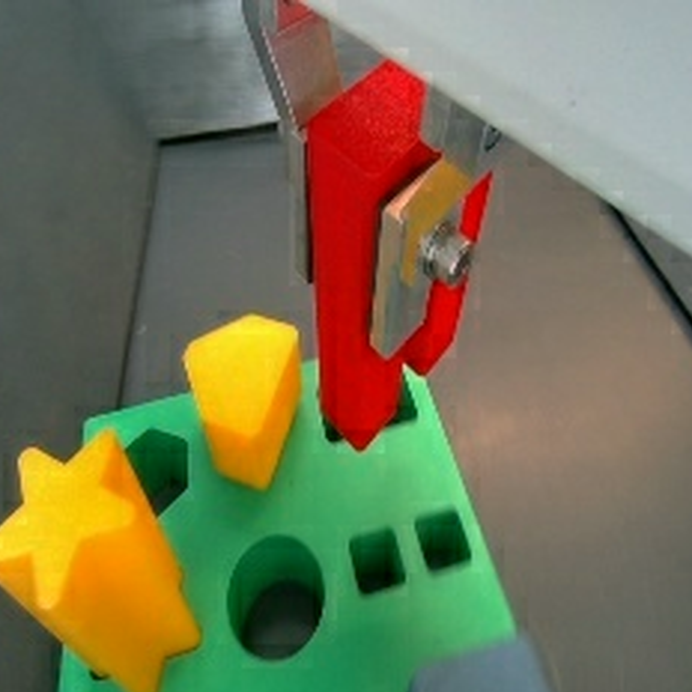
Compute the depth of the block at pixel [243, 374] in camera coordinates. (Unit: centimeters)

~26.2 cm

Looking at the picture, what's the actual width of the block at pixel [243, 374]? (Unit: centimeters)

~5.9 cm

